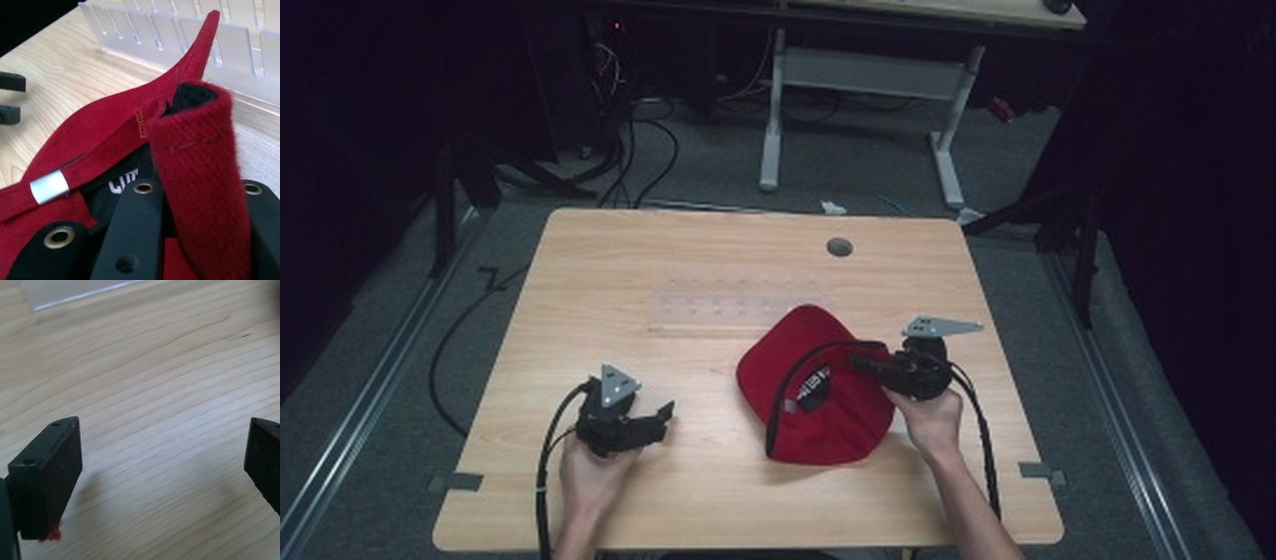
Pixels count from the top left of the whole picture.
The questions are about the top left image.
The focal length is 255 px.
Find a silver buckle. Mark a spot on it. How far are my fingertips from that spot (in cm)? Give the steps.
Where the fingertips would meet: pixel (181, 154), depth ≈ 11.2 cm
Silver buckle: pixel (49, 187), depth ≈ 19.7 cm
Ahead = object depth − fingertip depth = 19.7 − 11.2 = 8.5 cm
Right of the fingertips ≈ -9.6 cm
Down from the fingertips ≈ 3.0 cm
Total distance = √(ahead² + right² + down²) = √(8.5² + (-9.6)² + 3.0²) = 13.2 cm
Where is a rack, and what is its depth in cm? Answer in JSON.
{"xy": [241, 47], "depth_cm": 18.9}
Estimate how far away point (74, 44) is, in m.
0.414
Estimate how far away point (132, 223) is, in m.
0.065
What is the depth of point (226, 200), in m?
0.060
